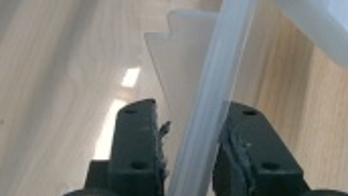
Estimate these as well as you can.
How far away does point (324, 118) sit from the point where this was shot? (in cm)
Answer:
about 19.1 cm
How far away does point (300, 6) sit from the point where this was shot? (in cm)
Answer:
about 11.8 cm
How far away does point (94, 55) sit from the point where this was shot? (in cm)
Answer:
about 22.7 cm
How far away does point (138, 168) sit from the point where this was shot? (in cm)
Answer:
about 8.5 cm
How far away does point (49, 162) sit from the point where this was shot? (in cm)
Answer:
about 19.7 cm
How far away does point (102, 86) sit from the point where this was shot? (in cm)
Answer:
about 21.6 cm
